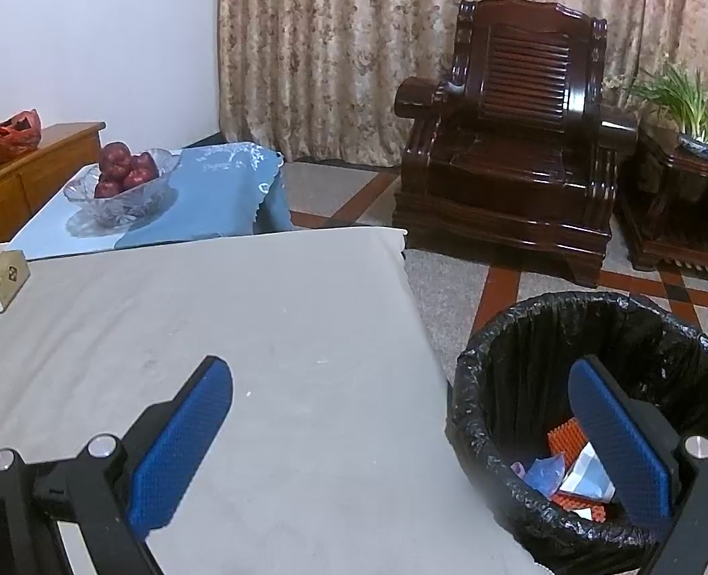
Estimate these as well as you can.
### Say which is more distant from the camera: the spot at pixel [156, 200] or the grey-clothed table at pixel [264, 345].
I think the spot at pixel [156, 200].

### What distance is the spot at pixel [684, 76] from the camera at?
Its depth is about 113.1 cm.

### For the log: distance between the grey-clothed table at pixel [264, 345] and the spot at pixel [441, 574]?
approx 30.9 cm

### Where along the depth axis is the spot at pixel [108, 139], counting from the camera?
Estimated at 174.3 cm.

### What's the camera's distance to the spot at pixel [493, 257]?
Roughly 150.7 cm from the viewpoint.

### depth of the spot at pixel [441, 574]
I'd say 25.3 cm.

